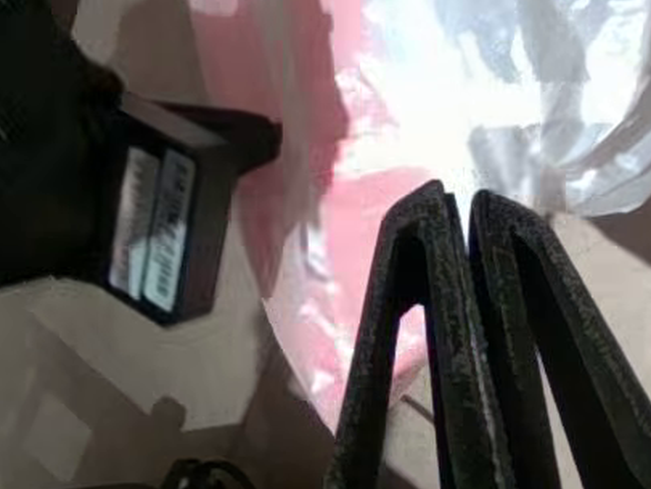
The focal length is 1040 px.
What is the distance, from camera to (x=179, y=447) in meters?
0.858

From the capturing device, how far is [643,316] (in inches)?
24.22

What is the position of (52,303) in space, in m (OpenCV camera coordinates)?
(-0.241, 0.053, 0.935)

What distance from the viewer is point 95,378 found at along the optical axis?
0.908 m

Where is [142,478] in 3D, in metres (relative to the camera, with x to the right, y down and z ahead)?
(-0.154, 0.199, 0.886)

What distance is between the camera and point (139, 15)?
0.837m

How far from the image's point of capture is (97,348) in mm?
904

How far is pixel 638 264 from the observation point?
24.11 inches

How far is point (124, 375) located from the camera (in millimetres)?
886

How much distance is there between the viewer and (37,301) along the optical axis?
947 millimetres

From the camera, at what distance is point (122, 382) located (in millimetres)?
889
